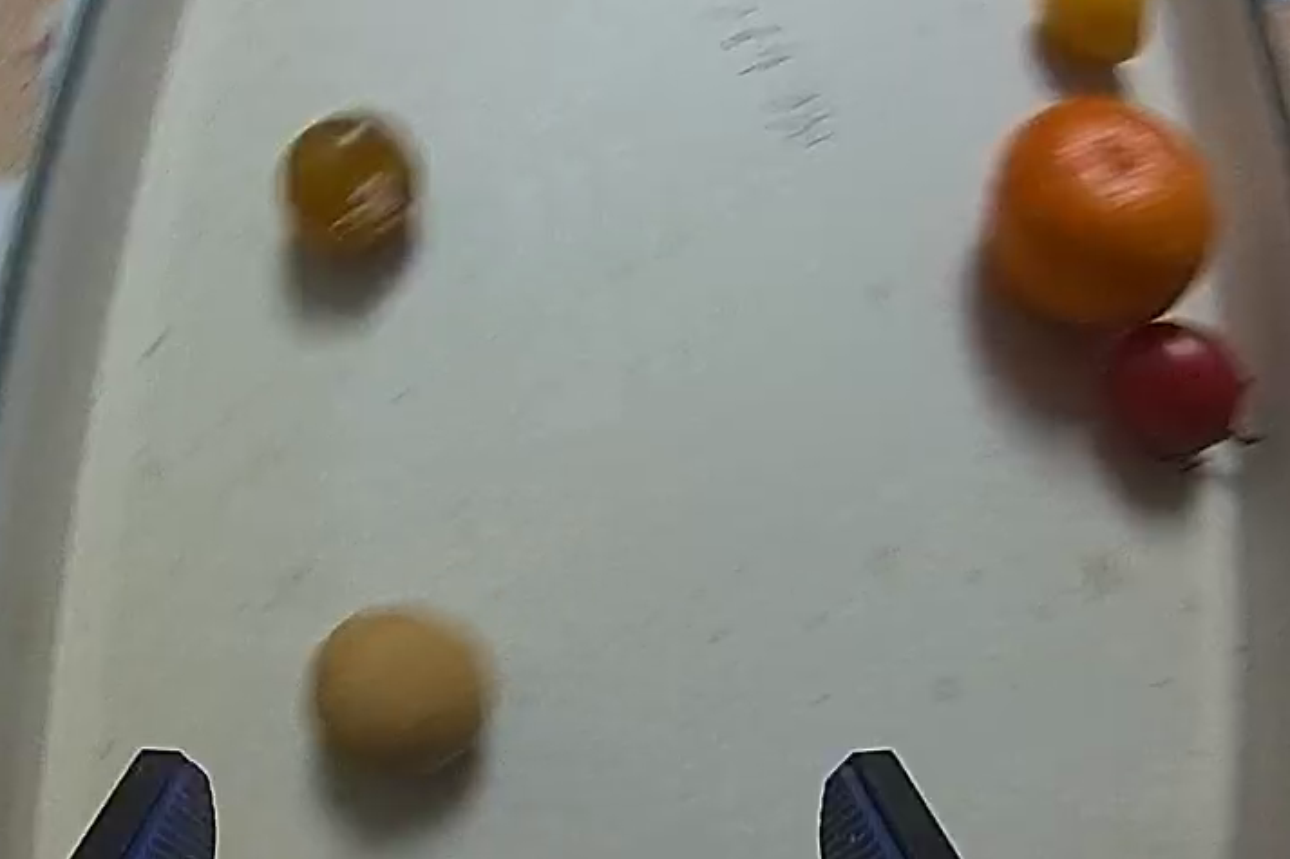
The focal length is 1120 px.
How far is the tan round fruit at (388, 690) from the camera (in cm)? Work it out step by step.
True size ≈ 2.5 cm
Edge pixels: (312, 690), (489, 690)
Size in pixels = 489 - 312 = 177 px
Distance from the camera = focal length · true size / size in pixels = 1120 · 2.5 / 177 = 15.8 cm
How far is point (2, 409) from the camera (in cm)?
15.6
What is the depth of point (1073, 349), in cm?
17.7
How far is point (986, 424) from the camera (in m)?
0.174
